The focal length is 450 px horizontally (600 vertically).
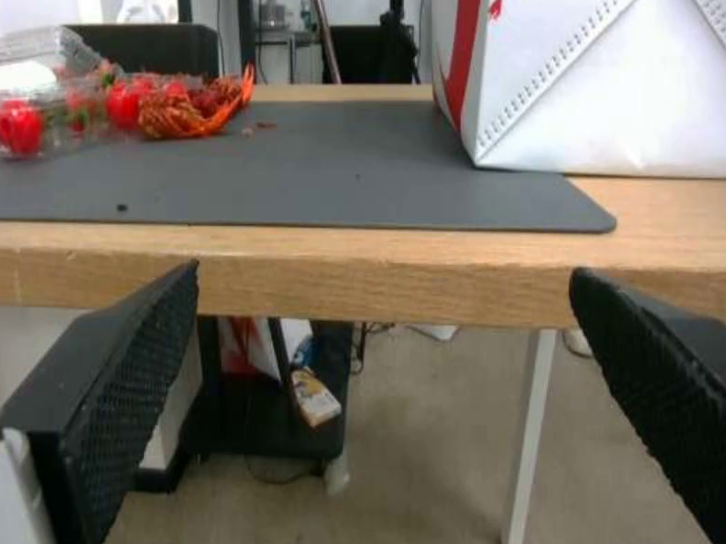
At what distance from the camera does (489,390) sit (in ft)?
4.823

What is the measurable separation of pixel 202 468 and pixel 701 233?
1.199 metres

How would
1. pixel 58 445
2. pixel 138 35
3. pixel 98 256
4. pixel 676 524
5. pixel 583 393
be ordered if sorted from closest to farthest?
pixel 58 445 → pixel 98 256 → pixel 138 35 → pixel 676 524 → pixel 583 393

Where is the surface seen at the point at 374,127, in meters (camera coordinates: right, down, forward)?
(0.010, -0.100, 0.412)

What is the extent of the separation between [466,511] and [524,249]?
1041mm

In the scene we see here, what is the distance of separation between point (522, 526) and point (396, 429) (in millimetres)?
431

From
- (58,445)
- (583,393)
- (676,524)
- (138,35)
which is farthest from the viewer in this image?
(583,393)

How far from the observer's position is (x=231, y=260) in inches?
7.16

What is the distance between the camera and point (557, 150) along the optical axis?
274mm

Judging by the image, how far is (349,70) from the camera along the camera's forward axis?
2.736m

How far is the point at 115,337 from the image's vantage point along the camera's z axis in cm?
8.2

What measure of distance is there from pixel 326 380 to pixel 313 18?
184.0cm

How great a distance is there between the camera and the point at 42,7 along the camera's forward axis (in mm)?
746

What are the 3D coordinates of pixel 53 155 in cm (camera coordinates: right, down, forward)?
(-22.2, -6.3, 30.9)

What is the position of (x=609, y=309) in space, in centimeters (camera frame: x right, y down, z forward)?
(5.7, 0.6, 10.5)

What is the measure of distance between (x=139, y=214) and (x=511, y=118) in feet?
0.697

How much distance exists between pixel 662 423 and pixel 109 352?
0.344 ft

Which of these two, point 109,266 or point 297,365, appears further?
point 297,365

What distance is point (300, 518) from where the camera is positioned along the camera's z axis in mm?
1069

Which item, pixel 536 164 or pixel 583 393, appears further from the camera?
pixel 583 393

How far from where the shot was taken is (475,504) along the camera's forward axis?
1.124 metres

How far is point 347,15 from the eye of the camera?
2671 millimetres

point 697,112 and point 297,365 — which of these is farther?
point 297,365
